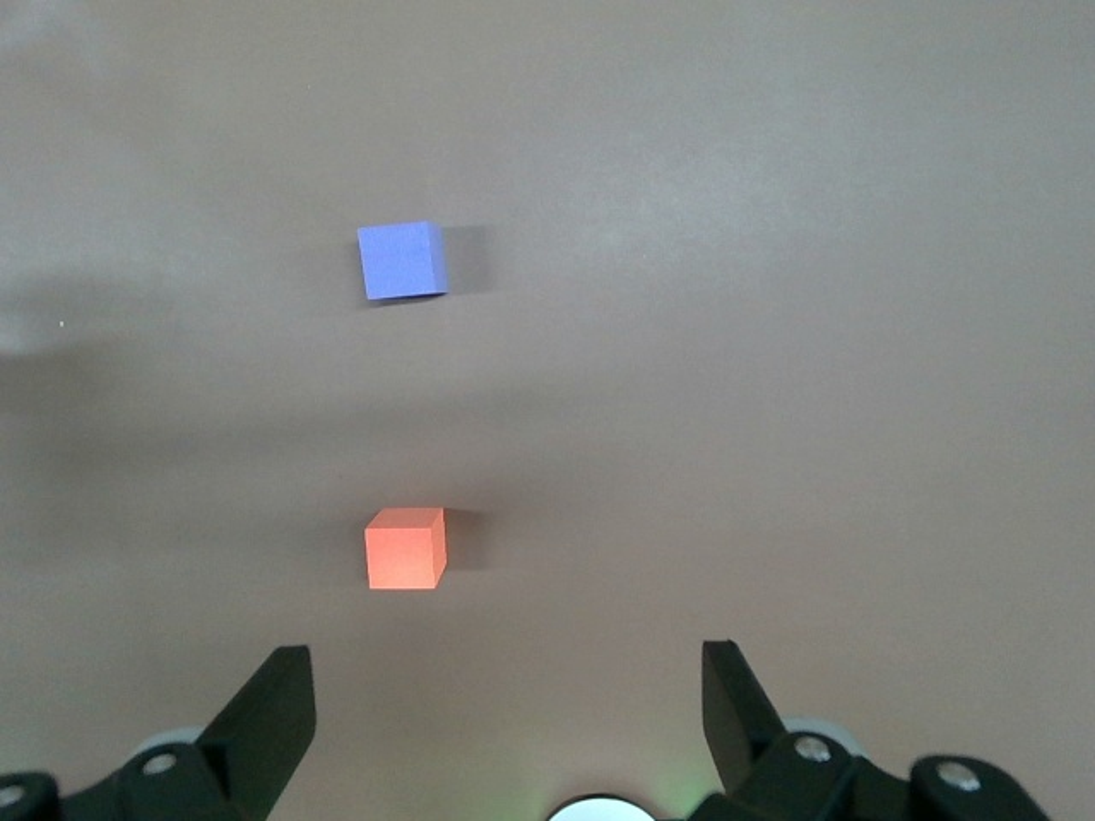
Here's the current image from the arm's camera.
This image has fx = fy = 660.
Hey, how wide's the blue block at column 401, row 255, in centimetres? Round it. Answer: 7 cm.
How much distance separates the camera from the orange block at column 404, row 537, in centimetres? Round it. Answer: 61 cm.
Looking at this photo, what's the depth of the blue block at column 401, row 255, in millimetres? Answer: 564 mm.
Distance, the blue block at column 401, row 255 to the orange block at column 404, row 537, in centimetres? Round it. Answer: 25 cm.
